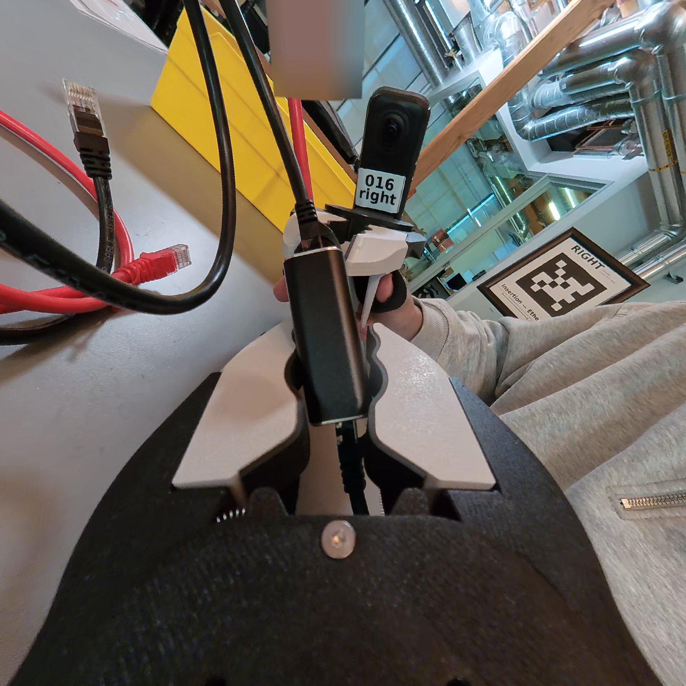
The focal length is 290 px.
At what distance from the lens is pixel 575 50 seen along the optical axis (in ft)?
6.846

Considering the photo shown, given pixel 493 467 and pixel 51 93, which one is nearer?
pixel 493 467

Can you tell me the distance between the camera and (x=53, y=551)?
0.275ft

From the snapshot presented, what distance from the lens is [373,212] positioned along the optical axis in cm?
25.2

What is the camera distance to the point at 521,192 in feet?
14.059

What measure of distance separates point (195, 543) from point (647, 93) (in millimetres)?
3164

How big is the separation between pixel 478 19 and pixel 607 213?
108.13 inches

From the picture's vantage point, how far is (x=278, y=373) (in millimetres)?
93

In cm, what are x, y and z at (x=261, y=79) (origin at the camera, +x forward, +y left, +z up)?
(10.3, 2.9, 9.4)

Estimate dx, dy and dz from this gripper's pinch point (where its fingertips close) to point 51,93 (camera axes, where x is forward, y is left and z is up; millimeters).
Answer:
(57, 202, 165)

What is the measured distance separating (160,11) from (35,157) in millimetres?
3676

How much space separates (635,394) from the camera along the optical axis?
10.06 inches

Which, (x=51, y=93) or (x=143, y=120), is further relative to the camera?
(x=143, y=120)

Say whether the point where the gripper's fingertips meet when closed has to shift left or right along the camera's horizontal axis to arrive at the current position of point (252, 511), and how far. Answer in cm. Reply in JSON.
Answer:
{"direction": "left", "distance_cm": 1.7}

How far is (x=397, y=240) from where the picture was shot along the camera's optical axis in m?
0.161

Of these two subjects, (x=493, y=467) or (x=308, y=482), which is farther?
(x=308, y=482)

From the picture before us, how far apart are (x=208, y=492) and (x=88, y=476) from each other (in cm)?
7.2

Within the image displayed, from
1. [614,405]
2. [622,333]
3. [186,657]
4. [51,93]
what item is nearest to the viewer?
[186,657]

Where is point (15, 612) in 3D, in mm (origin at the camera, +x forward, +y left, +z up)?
(73, 83, -69)

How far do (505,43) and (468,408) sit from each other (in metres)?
4.357

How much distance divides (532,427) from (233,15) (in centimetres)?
35.2

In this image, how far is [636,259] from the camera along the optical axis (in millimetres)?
2510

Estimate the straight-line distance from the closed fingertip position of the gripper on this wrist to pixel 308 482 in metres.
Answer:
0.099

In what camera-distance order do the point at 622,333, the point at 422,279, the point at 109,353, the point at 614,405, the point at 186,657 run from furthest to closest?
the point at 422,279, the point at 622,333, the point at 614,405, the point at 109,353, the point at 186,657

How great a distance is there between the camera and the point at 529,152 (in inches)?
142.71

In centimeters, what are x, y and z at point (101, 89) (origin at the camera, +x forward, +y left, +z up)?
(25.4, 21.3, 22.4)

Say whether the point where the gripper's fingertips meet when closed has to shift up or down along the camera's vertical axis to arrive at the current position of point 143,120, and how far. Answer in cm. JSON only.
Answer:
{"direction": "up", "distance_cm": 20.7}
